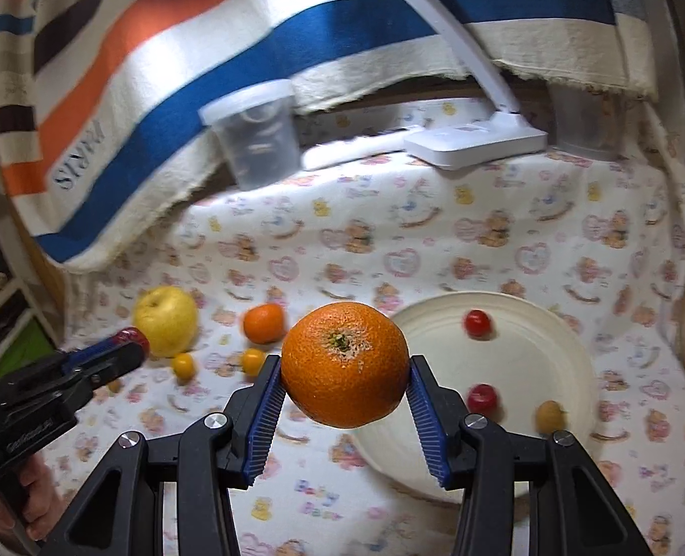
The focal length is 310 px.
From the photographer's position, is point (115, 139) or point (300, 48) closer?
point (300, 48)

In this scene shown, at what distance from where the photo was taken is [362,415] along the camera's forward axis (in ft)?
0.32

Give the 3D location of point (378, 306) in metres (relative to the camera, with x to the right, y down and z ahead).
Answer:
(0.038, 0.030, 0.323)

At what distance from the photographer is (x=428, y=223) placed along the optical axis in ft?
0.89

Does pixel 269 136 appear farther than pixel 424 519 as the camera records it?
Yes

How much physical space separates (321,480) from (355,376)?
5.54 inches

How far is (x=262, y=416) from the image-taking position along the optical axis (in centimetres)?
8.5

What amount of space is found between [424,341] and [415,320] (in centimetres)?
2.2

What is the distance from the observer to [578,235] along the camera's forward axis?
0.737 ft

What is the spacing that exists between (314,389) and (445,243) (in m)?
0.22

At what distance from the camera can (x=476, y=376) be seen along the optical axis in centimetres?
22.1

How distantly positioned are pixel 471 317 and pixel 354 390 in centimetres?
19.3

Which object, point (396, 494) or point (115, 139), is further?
point (115, 139)

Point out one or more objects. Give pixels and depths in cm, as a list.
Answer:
- small tan fruit (549, 414): 15.5 cm
- cream plate (546, 346): 21.5 cm

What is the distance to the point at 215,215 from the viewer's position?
1.063ft

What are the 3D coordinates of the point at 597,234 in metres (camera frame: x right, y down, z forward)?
(0.241, -0.042, 0.213)

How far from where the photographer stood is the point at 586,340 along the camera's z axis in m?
0.23

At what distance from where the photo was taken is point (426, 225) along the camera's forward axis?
0.27 metres
